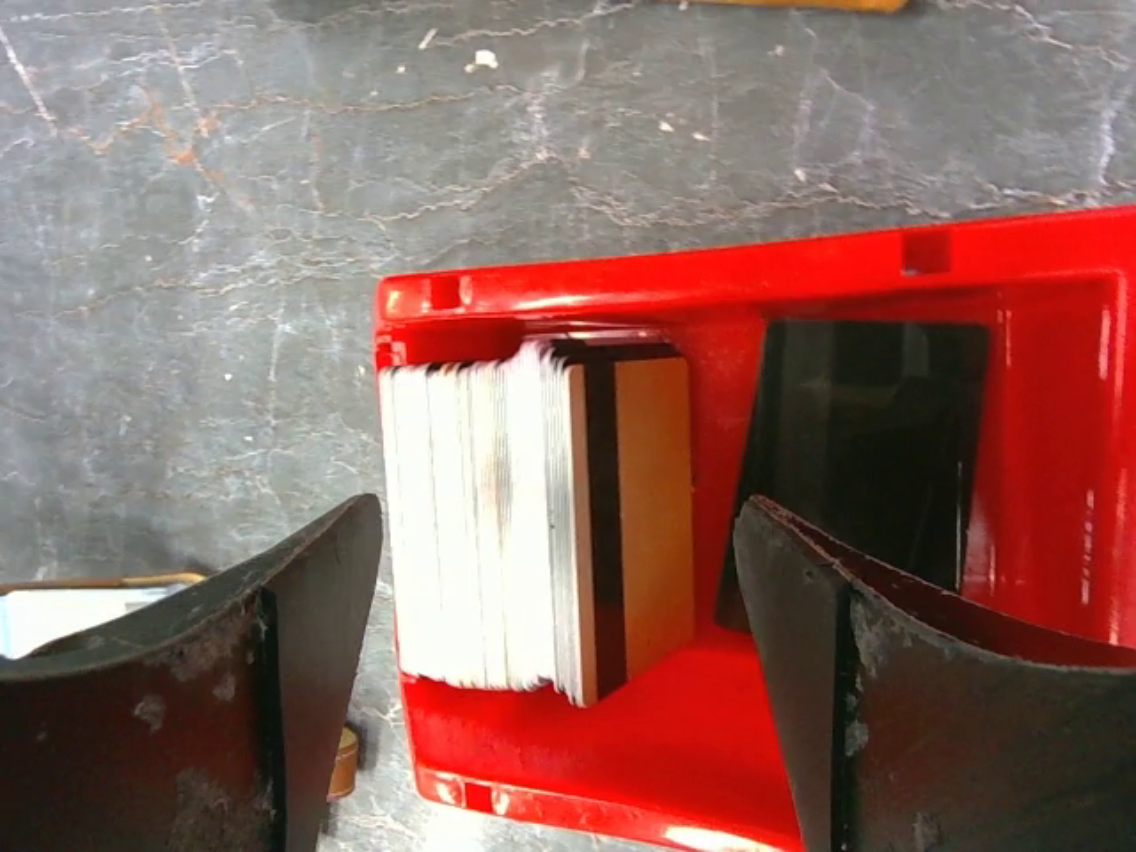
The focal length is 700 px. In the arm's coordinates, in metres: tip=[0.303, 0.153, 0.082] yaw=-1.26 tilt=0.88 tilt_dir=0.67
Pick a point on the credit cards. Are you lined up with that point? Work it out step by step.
Credit cards: at (515, 524)
Where the gripper would land if lowered vertically: (571, 502)
Gap right in the image: about -0.014 m
Gap up in the image: about -0.006 m
Image right, in the arm's axes = (cos(yaw), sin(yaw)) = (cos(-1.26), sin(-1.26)) = (0.306, -0.952)
Image up, in the arm's axes = (-sin(yaw), cos(yaw)) = (0.952, 0.306)
Move = gap right * image right + gap up * image up = -0.014 * (0.306, -0.952) + (-0.006) * (0.952, 0.306) = (-0.010, 0.011) m
Target = tip + move = (0.303, 0.153) + (-0.010, 0.011) = (0.293, 0.164) m
Distance to move = sqrt((-0.010)^2 + 0.011^2) = 0.015 m
Lined up (within 0.02 m)? 0.015 < 0.02, so yes
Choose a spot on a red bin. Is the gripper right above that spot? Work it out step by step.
Red bin: at (710, 284)
Where the gripper would land if lowered vertically: (571, 502)
Gap right in the image: about 0.034 m
Gap up in the image: about 0.046 m
Image right, in the arm's axes = (cos(yaw), sin(yaw)) = (cos(-1.26), sin(-1.26)) = (0.306, -0.952)
Image up, in the arm's axes = (-sin(yaw), cos(yaw)) = (0.952, 0.306)
Move = gap right * image right + gap up * image up = 0.034 * (0.306, -0.952) + 0.046 * (0.952, 0.306) = (0.054, -0.018) m
Target = tip + move = (0.303, 0.153) + (0.054, -0.018) = (0.357, 0.135) m
Distance to move = sqrt(0.054^2 + (-0.018)^2) = 0.057 m
Lined up (within 0.02 m)? 0.057 >= 0.02, so no
